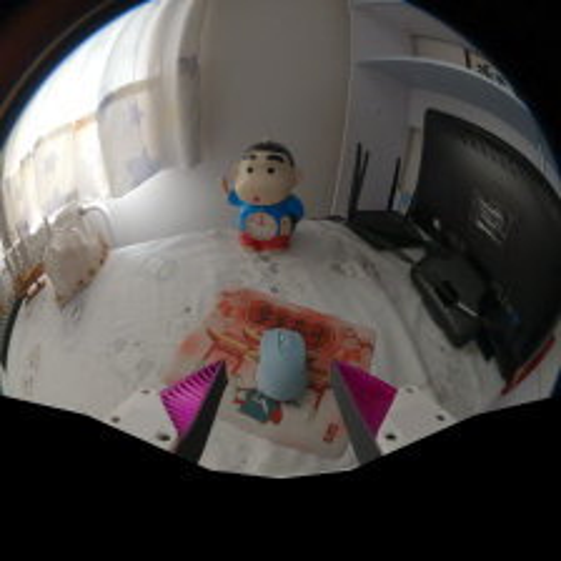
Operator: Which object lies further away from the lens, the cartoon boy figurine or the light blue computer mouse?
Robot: The cartoon boy figurine
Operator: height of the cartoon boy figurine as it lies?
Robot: 20.6 cm
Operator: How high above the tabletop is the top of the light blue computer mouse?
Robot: 4.5 cm
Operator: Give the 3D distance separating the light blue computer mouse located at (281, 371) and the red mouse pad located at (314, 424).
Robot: 8.3 cm
